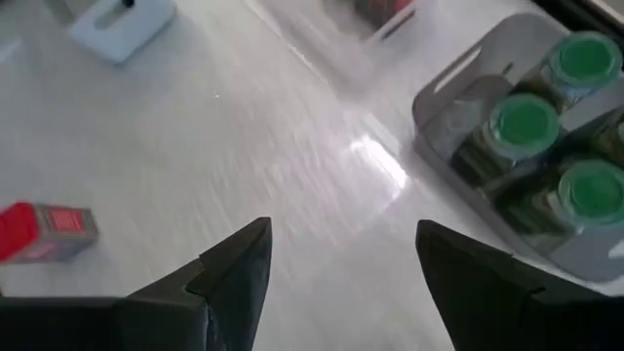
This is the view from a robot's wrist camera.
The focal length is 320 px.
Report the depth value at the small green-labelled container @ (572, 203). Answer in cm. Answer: Somewhere near 20.4 cm.
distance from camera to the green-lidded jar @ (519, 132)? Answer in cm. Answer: It's 21.9 cm away.
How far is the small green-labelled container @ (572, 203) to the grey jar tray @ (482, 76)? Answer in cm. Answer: Around 18.7 cm.
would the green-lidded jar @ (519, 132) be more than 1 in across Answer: Yep.
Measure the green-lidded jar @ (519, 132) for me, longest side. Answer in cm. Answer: Maybe 8.9 cm.
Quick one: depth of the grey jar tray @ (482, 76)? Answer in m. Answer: Roughly 0.341 m from the viewpoint.
